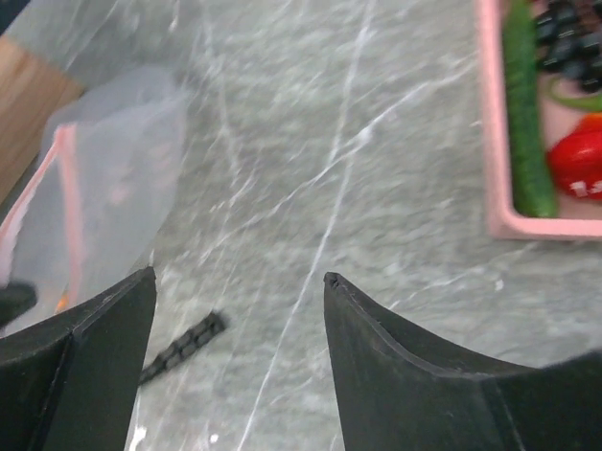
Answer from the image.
The pink basket at <576, 227> lies at roughly 10.8 inches from the camera.
Counting only the direction the gripper points, the cucumber at <531, 187> is ahead of the jaw tips by 5.7 inches.
Relative to the jaws, the side-to-side position of the pink basket at <576, 227> is 8.7 inches right.
